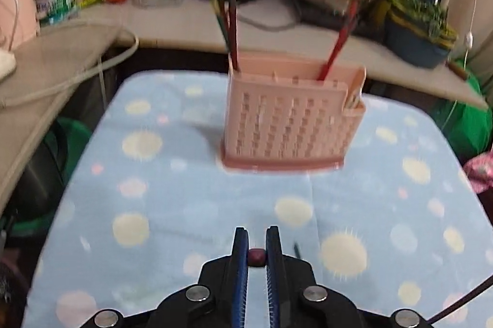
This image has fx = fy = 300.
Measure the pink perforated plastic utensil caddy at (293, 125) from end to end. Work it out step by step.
Actual span ~ 15.7 cm
Edges: (289, 170), (300, 57)
Apparent span = sqrt((300 - 289)**2 + (170 - 57)**2) = 114 px
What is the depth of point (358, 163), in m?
0.459
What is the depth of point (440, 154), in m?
0.523
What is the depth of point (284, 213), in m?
0.373
